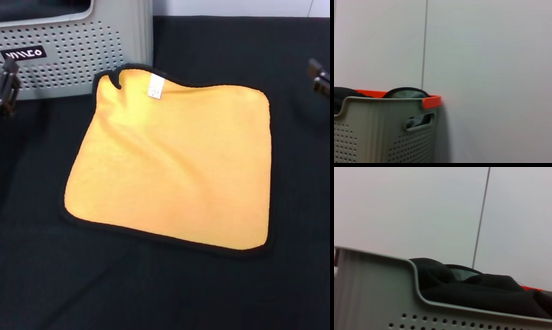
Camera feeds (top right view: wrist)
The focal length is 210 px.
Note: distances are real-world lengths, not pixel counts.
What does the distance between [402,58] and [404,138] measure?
0.30 m

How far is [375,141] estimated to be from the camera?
372mm

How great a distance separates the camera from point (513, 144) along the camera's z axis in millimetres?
498

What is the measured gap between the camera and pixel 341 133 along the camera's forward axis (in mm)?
386

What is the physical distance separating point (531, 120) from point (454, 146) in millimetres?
210

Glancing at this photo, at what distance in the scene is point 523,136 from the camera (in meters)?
0.49

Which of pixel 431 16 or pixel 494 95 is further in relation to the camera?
pixel 431 16

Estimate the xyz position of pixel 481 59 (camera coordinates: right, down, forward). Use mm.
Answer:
(96, -60, 537)

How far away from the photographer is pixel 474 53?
1.795 ft

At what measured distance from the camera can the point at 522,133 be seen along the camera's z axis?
1.610 feet

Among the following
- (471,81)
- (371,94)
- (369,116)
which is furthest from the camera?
(371,94)

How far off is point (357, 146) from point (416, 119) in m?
0.14

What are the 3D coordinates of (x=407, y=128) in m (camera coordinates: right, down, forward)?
(-0.082, 0.100, 0.447)

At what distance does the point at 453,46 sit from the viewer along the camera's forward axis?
1.889ft

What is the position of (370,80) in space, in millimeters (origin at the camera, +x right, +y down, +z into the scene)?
(-254, -6, 708)

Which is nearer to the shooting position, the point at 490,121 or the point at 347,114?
the point at 347,114

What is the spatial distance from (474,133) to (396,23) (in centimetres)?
42.1

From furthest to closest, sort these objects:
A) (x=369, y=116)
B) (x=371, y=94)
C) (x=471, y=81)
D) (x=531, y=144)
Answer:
(x=371, y=94)
(x=471, y=81)
(x=531, y=144)
(x=369, y=116)

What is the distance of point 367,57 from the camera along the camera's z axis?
2.345 feet

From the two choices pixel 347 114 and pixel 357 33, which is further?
pixel 357 33

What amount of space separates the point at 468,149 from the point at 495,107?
134 mm

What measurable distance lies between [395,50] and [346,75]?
0.766 feet

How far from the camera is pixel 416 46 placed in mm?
632
